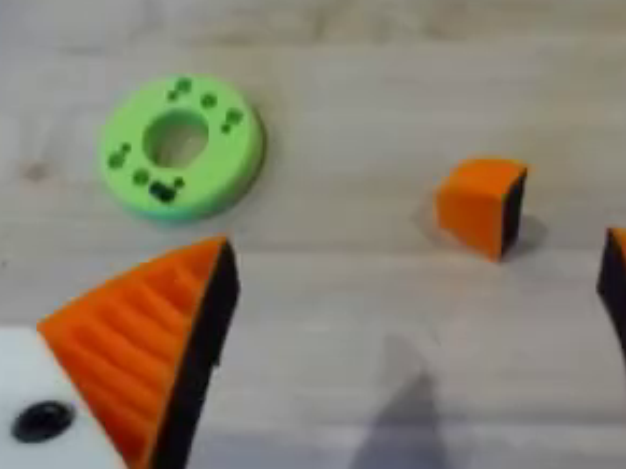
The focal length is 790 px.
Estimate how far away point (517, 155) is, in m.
0.44
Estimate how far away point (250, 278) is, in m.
0.42
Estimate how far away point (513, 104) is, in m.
0.46
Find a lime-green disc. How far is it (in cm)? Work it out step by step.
Position in the image: (186, 104)
Edge pixels: (101, 142), (264, 154)
Apparent size = √((264 - 101)² + (154 - 142)²) = 163 px
Physical size ≈ 9.2 cm
Distance from the camera = focal length × physical size / apparent size = 790 × 9.2 / 163 = 44.6 cm
